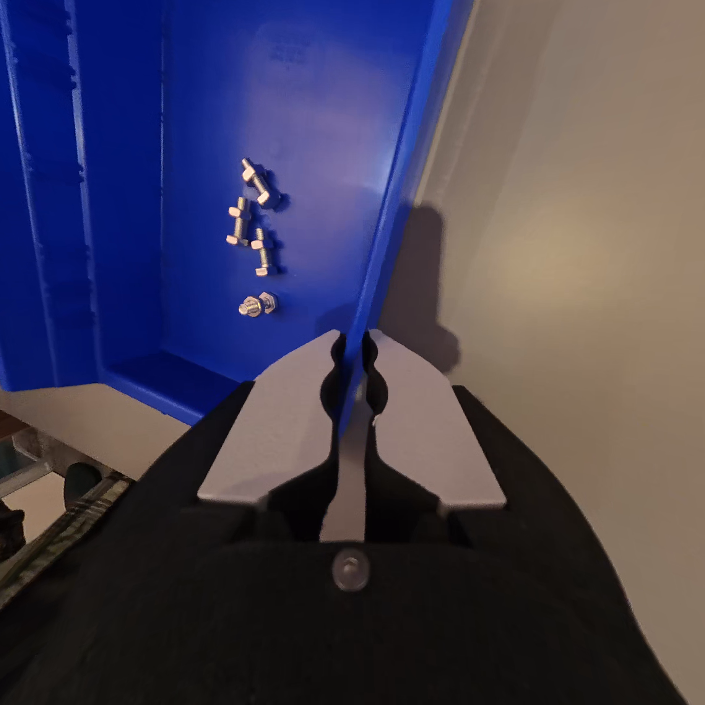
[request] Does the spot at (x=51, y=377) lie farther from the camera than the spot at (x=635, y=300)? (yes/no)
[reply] yes
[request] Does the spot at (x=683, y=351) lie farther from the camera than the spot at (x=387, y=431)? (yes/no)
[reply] yes
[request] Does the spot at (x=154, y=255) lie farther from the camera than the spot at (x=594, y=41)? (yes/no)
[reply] yes
